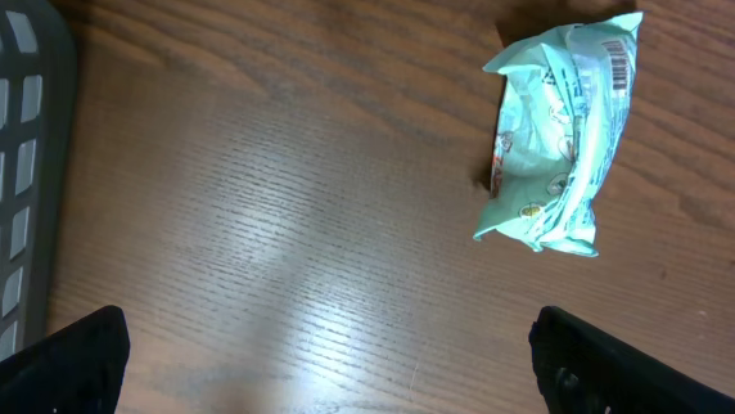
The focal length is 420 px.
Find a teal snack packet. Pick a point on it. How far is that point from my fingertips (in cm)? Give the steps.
Where the fingertips would meet: pixel (322, 331), depth ≈ 9.5 cm
Teal snack packet: pixel (568, 67), depth ≈ 18.2 cm
Ahead = object depth − fingertip depth = 18.2 − 9.5 = 8.7 cm
Right of the fingertips ≈ 10.7 cm
Down from the fingertips ≈ -8.5 cm
Total distance = √(ahead² + right² + down²) = √(8.7² + 10.7² + (-8.5)²) = 16.2 cm
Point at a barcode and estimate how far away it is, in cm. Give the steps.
Position in the image: (613, 46)
Opposite edges: (612, 40), (624, 90)
Size in the image = √((624 − 612)² + (90 − 40)²) = 51 px
True size ≈ 2.4 cm
Distance = focal length × true size ÷ size in the image = 420 × 2.4 ÷ 51 = 19.8 cm
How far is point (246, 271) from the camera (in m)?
0.268
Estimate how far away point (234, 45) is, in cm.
22.7
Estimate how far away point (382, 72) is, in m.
0.226
